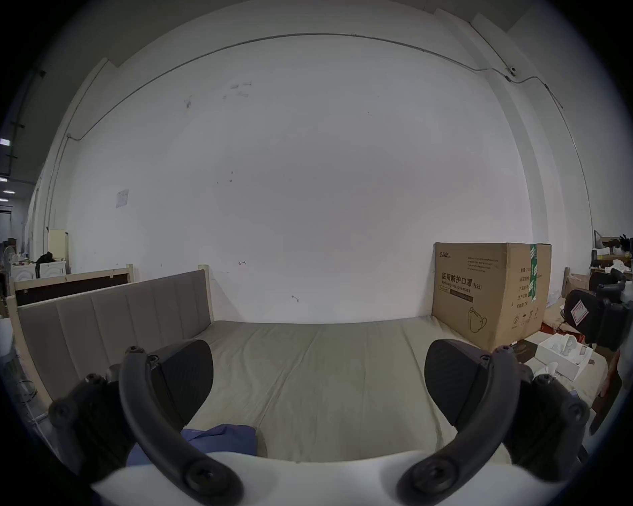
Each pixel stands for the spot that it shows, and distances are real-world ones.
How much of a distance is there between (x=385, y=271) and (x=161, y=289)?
1246 millimetres

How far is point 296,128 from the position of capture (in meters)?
1.115

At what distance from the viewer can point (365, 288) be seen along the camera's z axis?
1147mm

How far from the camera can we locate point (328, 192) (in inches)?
44.47

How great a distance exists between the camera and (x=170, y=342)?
681 mm

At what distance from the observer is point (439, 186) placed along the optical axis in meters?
1.104

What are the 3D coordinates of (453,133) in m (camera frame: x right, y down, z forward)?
(1.093, -0.961, 1.066)

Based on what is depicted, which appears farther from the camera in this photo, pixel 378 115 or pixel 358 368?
pixel 378 115

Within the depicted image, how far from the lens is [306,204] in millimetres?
1135

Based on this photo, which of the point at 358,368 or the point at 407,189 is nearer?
the point at 358,368

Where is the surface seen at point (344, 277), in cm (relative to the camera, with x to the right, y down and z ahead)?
(17.4, 15.2, 114.7)

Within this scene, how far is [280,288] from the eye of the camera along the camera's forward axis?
3.792 ft

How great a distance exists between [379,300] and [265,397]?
88.7 cm

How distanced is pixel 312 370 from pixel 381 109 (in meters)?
1.651

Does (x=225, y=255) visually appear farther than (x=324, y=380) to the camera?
Yes

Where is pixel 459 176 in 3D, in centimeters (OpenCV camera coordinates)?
(107.1, -57.4, 109.0)

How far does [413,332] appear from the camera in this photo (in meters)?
0.910

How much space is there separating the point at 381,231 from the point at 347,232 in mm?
212

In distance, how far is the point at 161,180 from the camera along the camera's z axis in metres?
1.148

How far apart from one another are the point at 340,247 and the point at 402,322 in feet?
2.030

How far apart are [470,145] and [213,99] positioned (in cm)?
218.8
